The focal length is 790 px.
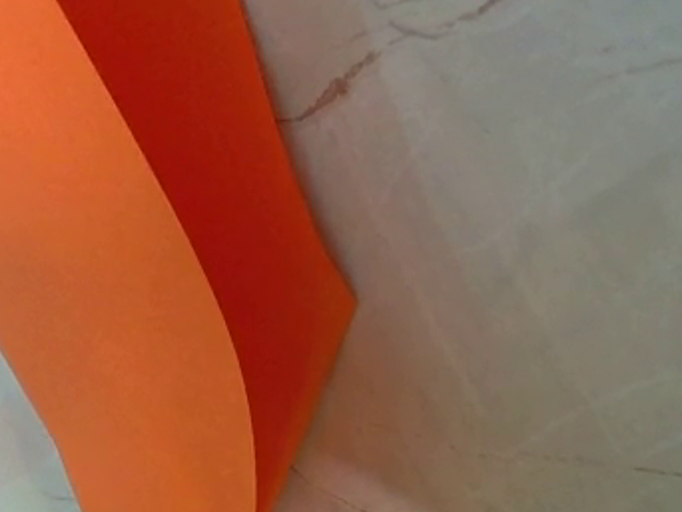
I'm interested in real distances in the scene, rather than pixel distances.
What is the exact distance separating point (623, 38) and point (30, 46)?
75mm

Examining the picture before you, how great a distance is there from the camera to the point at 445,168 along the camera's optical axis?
0.272ft

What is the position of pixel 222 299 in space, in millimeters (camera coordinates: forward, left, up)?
(98, 15, -6)

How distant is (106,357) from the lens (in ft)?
0.418

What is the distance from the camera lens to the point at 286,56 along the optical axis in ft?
0.294

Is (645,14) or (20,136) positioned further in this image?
(20,136)

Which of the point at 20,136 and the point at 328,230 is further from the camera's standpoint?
the point at 20,136

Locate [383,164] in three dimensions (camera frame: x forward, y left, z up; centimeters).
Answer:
(8.7, -0.4, 1.0)

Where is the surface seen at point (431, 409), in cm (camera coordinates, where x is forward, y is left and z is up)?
(9.6, -1.1, -1.9)

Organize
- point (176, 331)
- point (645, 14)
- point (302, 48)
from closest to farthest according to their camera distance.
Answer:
1. point (645, 14)
2. point (302, 48)
3. point (176, 331)

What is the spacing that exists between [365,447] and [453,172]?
0.041 metres

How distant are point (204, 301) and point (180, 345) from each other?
0.038 feet

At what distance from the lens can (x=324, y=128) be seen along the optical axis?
9.0cm

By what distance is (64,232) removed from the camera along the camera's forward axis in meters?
0.120

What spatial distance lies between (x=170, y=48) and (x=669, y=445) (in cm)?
6.8

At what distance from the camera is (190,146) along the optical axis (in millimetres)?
95

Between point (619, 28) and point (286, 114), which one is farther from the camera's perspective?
point (286, 114)

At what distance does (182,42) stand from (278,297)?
0.104ft

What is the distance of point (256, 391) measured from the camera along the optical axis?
0.103 metres

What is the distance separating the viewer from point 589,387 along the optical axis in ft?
0.269

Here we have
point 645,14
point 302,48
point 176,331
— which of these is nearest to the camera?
point 645,14

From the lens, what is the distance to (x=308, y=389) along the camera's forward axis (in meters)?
0.102
